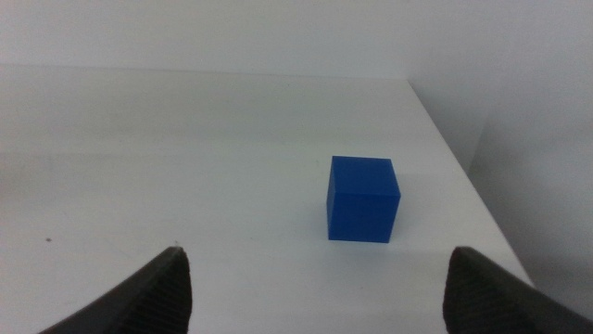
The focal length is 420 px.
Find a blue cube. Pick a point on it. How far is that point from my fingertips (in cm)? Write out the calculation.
Where the fingertips would meet: pixel (316, 282), depth ≈ 11.9 cm
Blue cube: pixel (363, 191), depth ≈ 30.6 cm
Forward = object depth − fingertip depth = 30.6 − 11.9 = 18.7 cm
Right of the fingertips ≈ 4.6 cm
Down from the fingertips ≈ -1.6 cm
Total distance = √(forward² + right² + down²) = √(18.7² + 4.6² + (-1.6)²) = 19.3 cm
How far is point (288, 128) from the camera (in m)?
0.483
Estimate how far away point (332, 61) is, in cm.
60.8
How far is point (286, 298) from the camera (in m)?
0.285
